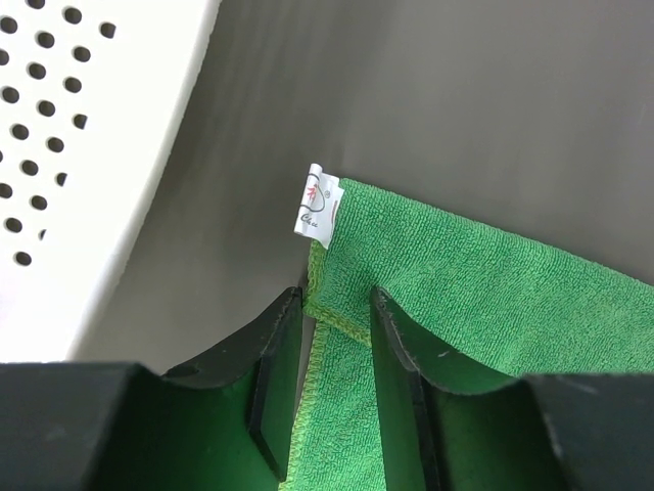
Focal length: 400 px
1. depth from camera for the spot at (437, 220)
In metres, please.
About 0.152 m.
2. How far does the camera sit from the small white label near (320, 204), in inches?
Its depth is about 5.8 in.
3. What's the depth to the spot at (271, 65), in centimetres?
About 14.3 cm.
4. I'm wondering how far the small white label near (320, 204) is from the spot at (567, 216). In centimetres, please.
Roughly 10.0 cm in a straight line.
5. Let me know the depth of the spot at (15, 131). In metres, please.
I'd estimate 0.137 m.
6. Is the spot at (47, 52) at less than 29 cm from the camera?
Yes
